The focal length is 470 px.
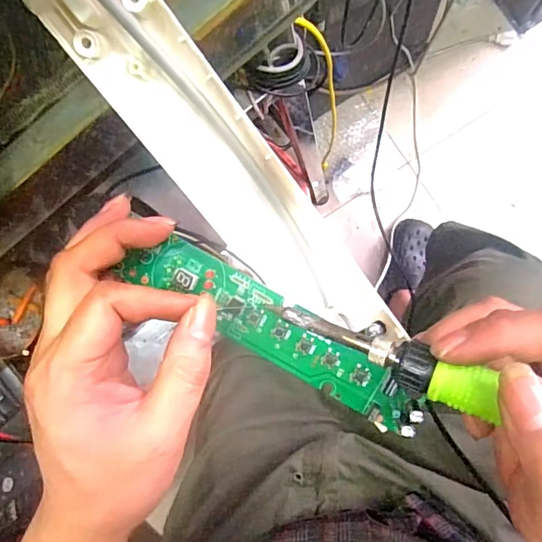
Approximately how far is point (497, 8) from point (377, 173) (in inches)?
18.47

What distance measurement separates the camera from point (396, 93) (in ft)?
3.537

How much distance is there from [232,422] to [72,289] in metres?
0.388

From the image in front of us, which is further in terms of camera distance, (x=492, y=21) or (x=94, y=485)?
(x=492, y=21)

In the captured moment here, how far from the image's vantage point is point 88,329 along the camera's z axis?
19.8cm

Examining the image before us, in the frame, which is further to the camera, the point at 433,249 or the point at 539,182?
the point at 539,182

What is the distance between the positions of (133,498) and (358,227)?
911 mm

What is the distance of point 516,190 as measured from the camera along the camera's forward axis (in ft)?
3.448

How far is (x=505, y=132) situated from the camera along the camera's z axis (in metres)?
1.066

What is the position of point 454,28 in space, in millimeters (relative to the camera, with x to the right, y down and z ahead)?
(416, -551, 1057)

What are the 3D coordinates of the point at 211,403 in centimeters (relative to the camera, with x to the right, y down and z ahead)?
(-7.8, 17.2, 60.5)

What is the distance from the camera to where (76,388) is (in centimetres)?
19.7

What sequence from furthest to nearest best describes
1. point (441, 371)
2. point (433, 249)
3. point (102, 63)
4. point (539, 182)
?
point (539, 182), point (433, 249), point (102, 63), point (441, 371)

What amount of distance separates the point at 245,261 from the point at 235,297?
20 mm

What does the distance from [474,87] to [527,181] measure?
0.247 metres

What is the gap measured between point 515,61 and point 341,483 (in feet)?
3.368

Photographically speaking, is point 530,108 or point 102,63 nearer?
point 102,63

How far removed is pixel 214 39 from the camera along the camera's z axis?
0.907ft

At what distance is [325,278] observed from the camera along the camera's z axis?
0.256 metres

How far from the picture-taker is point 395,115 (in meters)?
1.076

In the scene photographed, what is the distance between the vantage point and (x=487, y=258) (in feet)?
1.639

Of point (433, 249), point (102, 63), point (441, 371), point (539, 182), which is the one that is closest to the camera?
point (441, 371)

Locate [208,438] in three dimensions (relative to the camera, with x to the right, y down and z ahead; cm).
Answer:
(-7.6, 20.2, 56.2)
